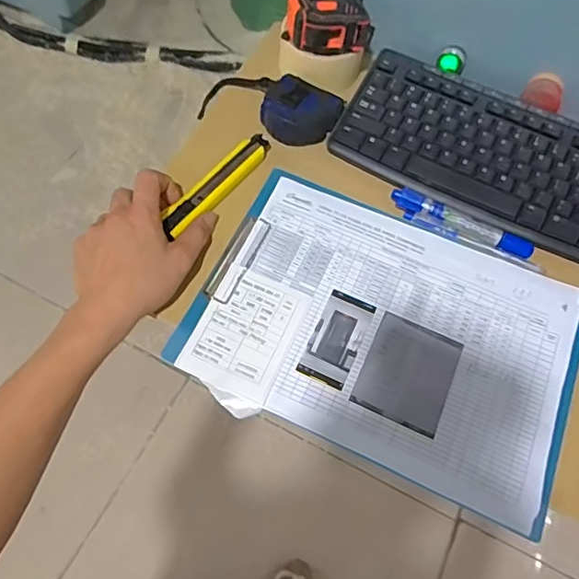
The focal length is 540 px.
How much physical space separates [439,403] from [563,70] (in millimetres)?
365

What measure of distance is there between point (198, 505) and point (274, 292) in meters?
1.138

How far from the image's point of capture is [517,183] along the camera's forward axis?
53.0 cm

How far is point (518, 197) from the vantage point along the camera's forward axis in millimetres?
523

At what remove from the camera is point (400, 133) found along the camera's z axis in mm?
549

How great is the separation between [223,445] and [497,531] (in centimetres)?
74.1

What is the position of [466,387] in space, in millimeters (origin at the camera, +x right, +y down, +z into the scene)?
(144, 81, 456)

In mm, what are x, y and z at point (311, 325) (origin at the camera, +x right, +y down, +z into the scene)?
(18, 31, 472)

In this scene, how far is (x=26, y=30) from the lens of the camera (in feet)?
7.409

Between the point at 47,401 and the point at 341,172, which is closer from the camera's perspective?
the point at 47,401

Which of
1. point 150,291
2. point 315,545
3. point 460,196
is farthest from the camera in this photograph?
point 315,545

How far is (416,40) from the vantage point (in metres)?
0.604

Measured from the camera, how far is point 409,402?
449mm

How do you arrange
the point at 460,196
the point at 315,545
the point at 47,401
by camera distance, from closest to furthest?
the point at 47,401 → the point at 460,196 → the point at 315,545

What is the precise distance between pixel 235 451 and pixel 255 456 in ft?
0.189

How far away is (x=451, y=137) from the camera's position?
1.797 ft

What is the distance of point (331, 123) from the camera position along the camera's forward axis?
1.831ft

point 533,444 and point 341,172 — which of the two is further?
point 341,172

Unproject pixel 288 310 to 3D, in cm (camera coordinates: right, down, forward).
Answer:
(-0.2, 1.9, 47.5)

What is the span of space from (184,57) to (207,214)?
6.466 ft

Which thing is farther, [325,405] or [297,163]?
[297,163]

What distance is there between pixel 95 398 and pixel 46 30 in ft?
5.581

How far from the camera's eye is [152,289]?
0.437 metres
